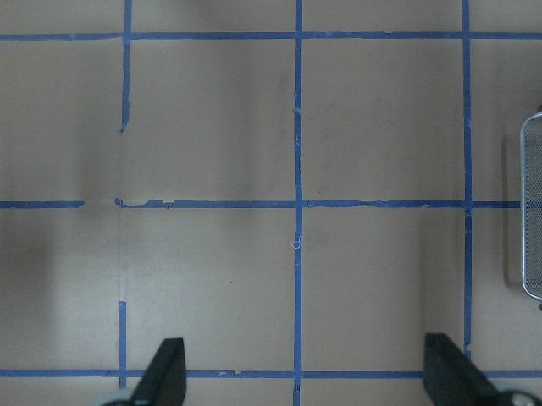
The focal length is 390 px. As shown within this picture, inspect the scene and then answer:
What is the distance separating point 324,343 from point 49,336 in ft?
1.269

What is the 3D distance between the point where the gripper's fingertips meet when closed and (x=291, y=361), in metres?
0.424

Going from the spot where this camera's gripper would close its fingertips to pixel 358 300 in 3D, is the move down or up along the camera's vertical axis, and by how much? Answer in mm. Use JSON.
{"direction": "down", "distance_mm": 79}

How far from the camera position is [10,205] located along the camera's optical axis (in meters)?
0.553

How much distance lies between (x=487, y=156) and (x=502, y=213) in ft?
0.270

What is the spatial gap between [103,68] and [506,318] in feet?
2.189

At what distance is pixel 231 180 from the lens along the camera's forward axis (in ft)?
1.815

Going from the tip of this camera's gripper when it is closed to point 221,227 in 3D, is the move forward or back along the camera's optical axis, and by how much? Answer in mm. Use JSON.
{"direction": "forward", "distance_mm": 393}

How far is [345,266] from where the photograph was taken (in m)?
0.552

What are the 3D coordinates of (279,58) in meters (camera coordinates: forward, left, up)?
(0.554, -0.010, 0.203)

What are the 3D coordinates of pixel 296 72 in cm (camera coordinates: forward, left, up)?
(55.4, -3.4, 18.4)

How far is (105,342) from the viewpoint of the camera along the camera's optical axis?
21.72 inches

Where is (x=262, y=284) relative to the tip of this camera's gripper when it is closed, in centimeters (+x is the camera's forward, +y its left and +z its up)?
(39.2, 2.6, -5.7)

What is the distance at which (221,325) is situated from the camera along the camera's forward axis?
0.552 m

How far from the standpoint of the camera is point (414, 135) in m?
0.553

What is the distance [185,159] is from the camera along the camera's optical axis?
554mm

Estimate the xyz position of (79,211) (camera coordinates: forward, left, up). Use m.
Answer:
(0.553, 0.272, -0.012)

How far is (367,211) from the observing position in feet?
1.811

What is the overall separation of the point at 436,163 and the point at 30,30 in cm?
60.5

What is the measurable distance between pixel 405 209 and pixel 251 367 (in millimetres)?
308

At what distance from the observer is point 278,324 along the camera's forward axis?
1.809 feet

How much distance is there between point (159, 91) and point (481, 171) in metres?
0.465
